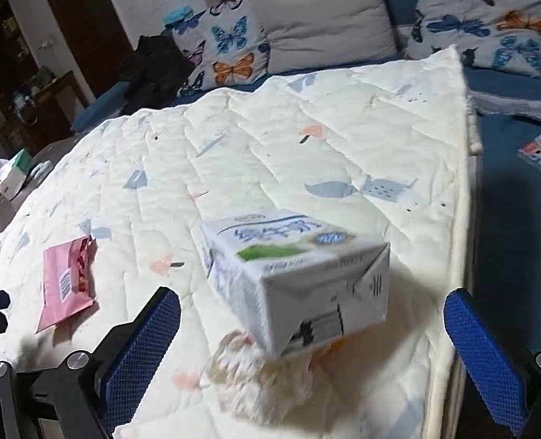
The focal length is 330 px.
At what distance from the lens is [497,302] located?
419mm

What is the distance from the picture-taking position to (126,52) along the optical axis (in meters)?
2.20

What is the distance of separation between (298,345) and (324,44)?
1.37 meters

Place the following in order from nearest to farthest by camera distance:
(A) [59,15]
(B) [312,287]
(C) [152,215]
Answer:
(B) [312,287], (C) [152,215], (A) [59,15]

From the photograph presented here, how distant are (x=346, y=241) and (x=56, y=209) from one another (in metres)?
0.53

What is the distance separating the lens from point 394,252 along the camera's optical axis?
20.8 cm

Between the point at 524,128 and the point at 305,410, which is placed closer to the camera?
the point at 305,410

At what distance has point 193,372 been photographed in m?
0.20

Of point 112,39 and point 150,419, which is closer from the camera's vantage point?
point 150,419

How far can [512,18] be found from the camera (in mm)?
786

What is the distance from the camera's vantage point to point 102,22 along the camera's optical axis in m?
2.11

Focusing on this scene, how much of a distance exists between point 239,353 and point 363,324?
6.0 cm

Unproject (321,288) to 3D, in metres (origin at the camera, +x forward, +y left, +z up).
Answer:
(0.128, -0.020, -0.028)

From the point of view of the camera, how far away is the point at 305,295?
0.13 m

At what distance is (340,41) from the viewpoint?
3.922 ft

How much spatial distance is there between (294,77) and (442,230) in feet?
1.06

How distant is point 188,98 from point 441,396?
172.9 centimetres

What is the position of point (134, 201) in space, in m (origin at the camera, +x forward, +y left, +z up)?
(0.383, 0.170, 0.020)

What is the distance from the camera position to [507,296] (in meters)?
0.41

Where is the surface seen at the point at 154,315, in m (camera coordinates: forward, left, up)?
(0.096, 0.037, -0.030)

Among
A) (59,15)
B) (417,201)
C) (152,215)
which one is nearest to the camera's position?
(417,201)

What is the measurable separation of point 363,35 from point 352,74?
3.223 feet
